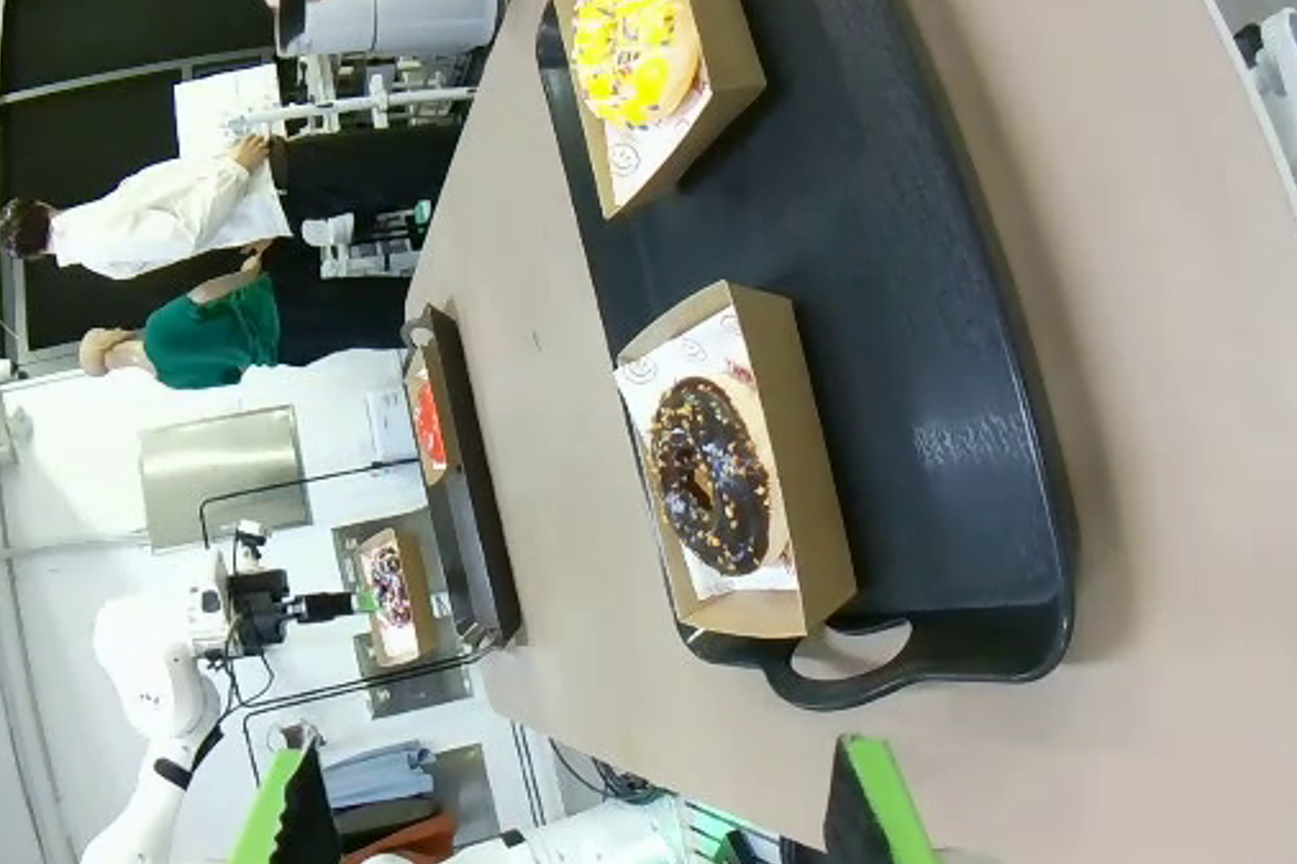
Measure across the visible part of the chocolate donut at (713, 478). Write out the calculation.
Real span ≈ 9.2 cm
Opposite edges: (677, 382), (746, 573)
Span in the image = sqrt((746 - 677)^2 + (573 - 382)^2) = 203 px
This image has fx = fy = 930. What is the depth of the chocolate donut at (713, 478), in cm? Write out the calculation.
Depth = focal length * real span / span in the image = 930 * 9.2 / 203 = 42.1 cm
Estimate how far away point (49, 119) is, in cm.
371.0
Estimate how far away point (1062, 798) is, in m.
0.28
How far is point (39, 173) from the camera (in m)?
3.70
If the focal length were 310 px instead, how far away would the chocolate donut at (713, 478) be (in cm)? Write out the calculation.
Depth = focal length * real span / span in the image = 310 * 9.2 / 203 = 14.0 cm
